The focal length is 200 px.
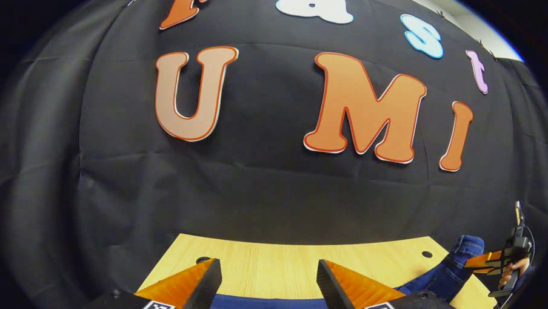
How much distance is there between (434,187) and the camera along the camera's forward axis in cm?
52.5

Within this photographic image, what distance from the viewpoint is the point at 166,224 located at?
0.634 m

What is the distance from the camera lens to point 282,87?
1.598ft

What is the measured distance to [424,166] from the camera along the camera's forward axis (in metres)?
0.511

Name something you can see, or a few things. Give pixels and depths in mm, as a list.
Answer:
- black cloth wall (271, 193): 585 mm
- light wooden table (380, 255): 603 mm

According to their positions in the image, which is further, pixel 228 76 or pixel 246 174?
pixel 246 174

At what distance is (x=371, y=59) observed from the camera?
0.462 metres

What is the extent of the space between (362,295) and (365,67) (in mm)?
580

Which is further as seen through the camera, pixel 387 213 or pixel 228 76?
pixel 387 213

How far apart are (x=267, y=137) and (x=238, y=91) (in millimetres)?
161

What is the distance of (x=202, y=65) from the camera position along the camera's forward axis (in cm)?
45.4

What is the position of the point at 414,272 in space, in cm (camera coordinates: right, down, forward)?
(53.9, 46.6, 44.9)

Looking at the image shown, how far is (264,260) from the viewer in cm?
55.9

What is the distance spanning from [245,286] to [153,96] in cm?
70.3

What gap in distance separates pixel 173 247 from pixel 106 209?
1.058 ft

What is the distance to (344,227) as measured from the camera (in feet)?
2.069

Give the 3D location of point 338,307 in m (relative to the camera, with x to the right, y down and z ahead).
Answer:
(0.039, 0.099, 0.075)
